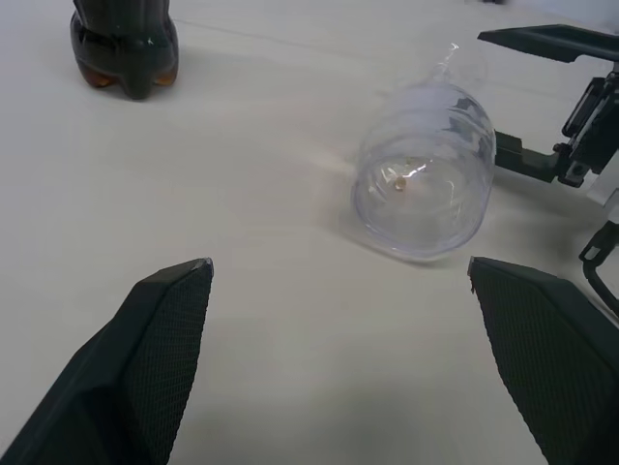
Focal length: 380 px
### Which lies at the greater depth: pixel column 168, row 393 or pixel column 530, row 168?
pixel column 530, row 168

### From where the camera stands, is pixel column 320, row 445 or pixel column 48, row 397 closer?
pixel column 48, row 397

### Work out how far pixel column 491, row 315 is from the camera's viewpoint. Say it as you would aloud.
four inches

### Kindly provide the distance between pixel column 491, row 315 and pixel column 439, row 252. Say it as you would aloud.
four inches

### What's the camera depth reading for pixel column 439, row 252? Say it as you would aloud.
eight inches

